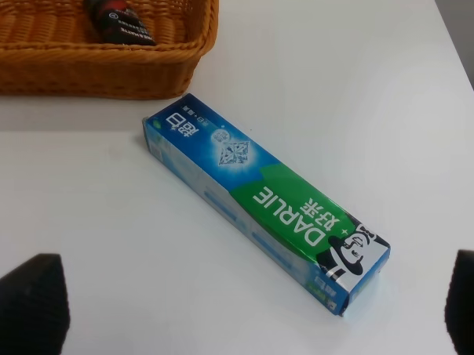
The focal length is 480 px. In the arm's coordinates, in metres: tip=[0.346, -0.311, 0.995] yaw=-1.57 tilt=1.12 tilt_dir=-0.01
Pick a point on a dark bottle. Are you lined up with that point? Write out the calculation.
Dark bottle: pixel (118, 25)
Going straight down, the gripper lands: below the image
Offset right in the image ≈ -0.120 m
Offset up in the image ≈ 0.370 m
Image right, in the arm's axes = (cos(yaw), sin(yaw)) = (cos(-1.57), sin(-1.57)) = (0.001, -1.000)
Image up, in the arm's axes = (-sin(yaw), cos(yaw)) = (1.000, 0.001)
Move = offset right * image right + offset up * image up = -0.120 * (0.001, -1.000) + 0.370 * (1.000, 0.001) = (0.370, 0.120) m
Target = tip + move = (0.346, -0.311) + (0.370, 0.120) = (0.716, -0.191) m
Length of the move = sqrt(0.370^2 + 0.120^2) = 0.389 m
Lined up (within 0.02 m)? 0.389 >= 0.02, so no
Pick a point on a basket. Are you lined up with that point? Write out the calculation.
Basket: pixel (51, 55)
Going straight down, the gripper lands: below the image
Offset right in the image ≈ -0.162 m
Offset up in the image ≈ 0.294 m
Image right, in the arm's axes = (cos(yaw), sin(yaw)) = (cos(-1.57), sin(-1.57)) = (0.001, -1.000)
Image up, in the arm's axes = (-sin(yaw), cos(yaw)) = (1.000, 0.001)
Move = offset right * image right + offset up * image up = -0.162 * (0.001, -1.000) + 0.294 * (1.000, 0.001) = (0.294, 0.162) m
Target = tip + move = (0.346, -0.311) + (0.294, 0.162) = (0.640, -0.149) m
Length of the move = sqrt(0.294^2 + 0.162^2) = 0.336 m
Lined up (within 0.02 m)? 0.336 >= 0.02, so no
